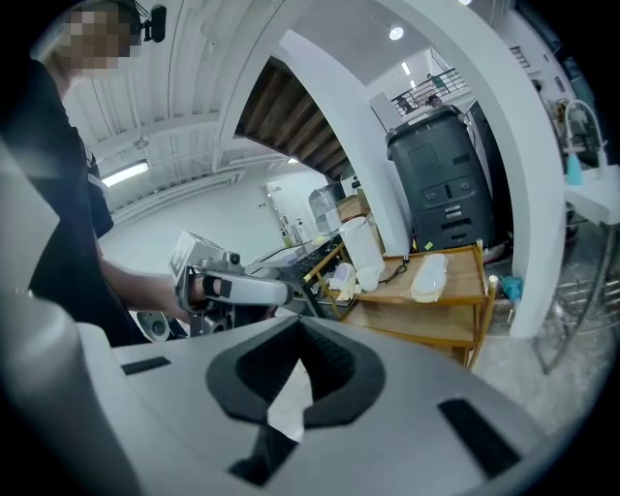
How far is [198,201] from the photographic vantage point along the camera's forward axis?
2.68m

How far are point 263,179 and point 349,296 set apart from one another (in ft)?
12.55

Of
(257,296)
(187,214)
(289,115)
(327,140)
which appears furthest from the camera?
(187,214)

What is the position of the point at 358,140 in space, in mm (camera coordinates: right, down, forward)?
(399, -767, 879)

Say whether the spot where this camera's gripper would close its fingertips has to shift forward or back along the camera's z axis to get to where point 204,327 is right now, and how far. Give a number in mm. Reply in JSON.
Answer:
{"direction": "forward", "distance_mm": 44}

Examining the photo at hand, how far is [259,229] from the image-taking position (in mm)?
3349

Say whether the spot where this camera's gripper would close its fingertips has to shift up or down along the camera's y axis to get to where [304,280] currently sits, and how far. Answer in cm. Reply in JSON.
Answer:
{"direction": "down", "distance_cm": 10.3}

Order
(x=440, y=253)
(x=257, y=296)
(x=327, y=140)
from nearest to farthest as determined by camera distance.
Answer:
(x=257, y=296) → (x=440, y=253) → (x=327, y=140)

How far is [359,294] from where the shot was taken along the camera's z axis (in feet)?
1.84

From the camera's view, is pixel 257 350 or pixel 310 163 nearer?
pixel 257 350

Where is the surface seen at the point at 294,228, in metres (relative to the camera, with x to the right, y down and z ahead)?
(-0.071, -0.167, 1.238)

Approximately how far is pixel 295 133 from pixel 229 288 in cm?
270.2

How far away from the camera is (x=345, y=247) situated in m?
0.91

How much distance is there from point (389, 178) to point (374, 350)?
1.41 meters

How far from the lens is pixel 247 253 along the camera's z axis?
10.224 feet

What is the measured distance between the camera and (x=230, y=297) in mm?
137

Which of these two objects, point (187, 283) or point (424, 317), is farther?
point (424, 317)

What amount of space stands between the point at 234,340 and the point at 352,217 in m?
1.67

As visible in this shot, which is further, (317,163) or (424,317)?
(317,163)

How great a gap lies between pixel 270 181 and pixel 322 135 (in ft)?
6.61

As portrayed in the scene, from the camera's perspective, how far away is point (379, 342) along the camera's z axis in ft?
0.22

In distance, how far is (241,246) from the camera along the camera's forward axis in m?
3.07

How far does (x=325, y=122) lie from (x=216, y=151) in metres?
1.75

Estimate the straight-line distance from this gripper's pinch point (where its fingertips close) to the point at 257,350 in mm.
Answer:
42

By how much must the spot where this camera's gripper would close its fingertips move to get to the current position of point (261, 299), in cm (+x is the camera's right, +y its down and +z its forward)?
(-3.4, -0.3, 2.7)

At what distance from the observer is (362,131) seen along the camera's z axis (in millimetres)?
972

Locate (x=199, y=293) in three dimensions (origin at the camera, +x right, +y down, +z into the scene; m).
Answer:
(-0.123, 0.054, 0.149)
